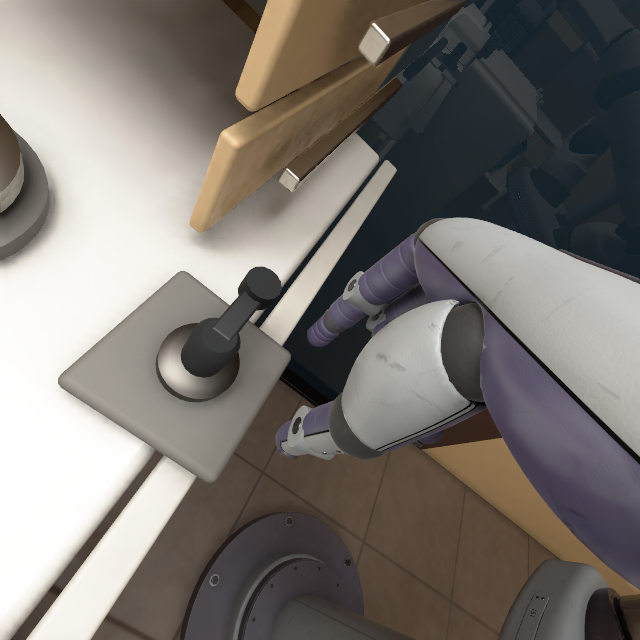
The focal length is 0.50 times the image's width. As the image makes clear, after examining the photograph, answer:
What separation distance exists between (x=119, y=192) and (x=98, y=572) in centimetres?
25.2

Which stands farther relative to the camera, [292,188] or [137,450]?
[292,188]

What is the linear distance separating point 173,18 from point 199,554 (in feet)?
3.727

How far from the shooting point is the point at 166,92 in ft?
1.101

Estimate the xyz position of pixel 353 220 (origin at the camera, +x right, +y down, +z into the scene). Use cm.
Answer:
(4.1, -12.2, 41.0)

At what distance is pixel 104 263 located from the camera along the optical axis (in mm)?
236

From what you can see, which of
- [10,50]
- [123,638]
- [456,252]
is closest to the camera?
[456,252]

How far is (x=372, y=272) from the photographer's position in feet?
0.511

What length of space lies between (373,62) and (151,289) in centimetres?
20.9

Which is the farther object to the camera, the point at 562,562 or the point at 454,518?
the point at 454,518

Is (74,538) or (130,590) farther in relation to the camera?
(130,590)

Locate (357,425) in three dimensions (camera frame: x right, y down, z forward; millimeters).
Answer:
(12, 32, 103)

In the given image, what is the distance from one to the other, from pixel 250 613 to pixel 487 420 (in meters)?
0.899

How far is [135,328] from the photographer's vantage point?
215 millimetres

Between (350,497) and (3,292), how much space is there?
1251mm

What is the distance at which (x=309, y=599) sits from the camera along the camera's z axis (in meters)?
0.837

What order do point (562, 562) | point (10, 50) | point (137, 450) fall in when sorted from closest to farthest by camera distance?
point (137, 450)
point (10, 50)
point (562, 562)

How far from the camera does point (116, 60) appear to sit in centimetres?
31.8

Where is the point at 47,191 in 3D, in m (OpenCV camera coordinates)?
(-0.180, -0.085, 0.221)

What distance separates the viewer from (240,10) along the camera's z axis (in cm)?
51.6

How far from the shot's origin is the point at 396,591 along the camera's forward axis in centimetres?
116.4

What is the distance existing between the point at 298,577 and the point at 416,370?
1.059 m

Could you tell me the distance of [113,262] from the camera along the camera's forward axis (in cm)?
24.0
